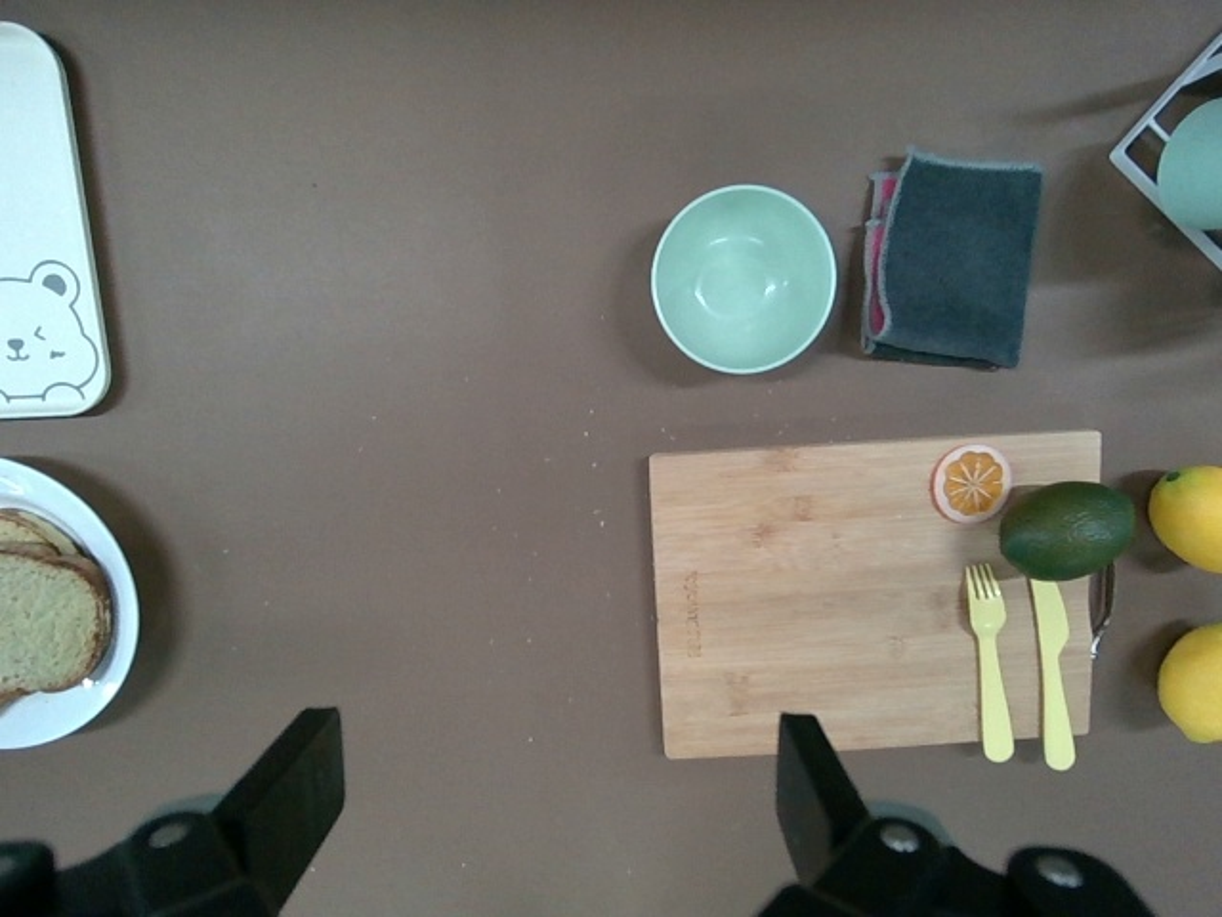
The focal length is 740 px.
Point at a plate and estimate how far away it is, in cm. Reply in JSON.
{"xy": [41, 717], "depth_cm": 55.3}
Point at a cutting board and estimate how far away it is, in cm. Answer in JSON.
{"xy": [808, 562], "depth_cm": 54.3}
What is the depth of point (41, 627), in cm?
52.0
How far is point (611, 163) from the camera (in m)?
0.515
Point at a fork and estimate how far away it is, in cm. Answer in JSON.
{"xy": [986, 606], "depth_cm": 53.7}
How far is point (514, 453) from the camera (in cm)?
54.5
